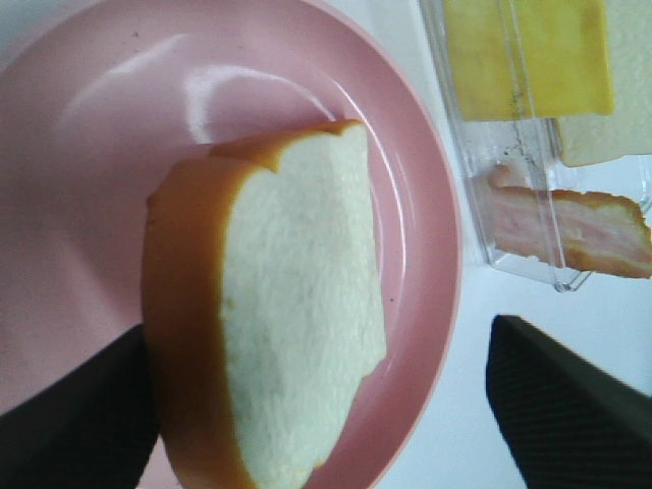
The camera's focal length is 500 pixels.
Which way, left or right, should a helper shove the bacon strip, as seen by the camera, so the gap between it and the gripper shrinks? Answer: Left.
The bacon strip would end up on which side, right or left, if the picture were turned through 360°? Answer: Right.
If you swept your gaze across the photo from one side edge to the other, which edge, left or right, should you start from to reach the plate at [116, 91] as early as possible? Answer: Left.
In a left-to-right scan of the image, is the plate at [116, 91] met before or after the midpoint? Answer: Before.
